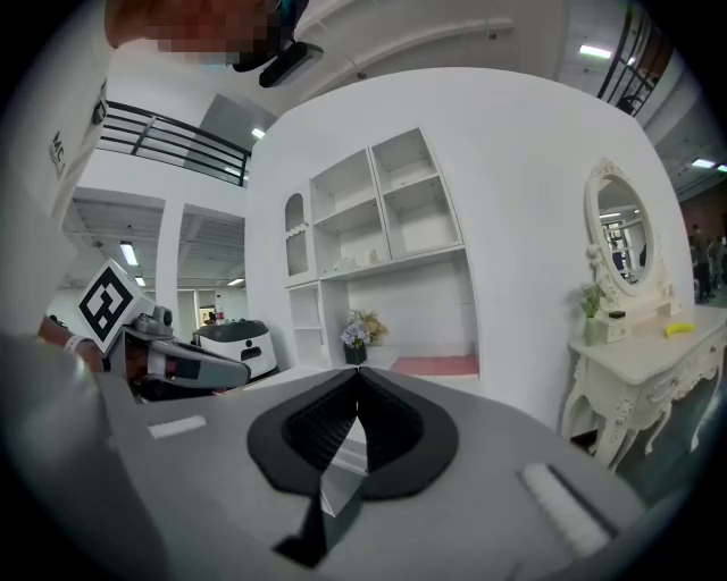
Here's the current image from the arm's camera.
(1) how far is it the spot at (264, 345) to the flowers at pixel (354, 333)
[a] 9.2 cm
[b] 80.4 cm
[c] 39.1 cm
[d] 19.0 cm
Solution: b
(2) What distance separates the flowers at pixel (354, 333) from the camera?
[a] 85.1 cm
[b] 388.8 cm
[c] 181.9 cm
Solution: a
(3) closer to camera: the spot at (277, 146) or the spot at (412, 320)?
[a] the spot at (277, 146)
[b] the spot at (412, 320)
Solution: b
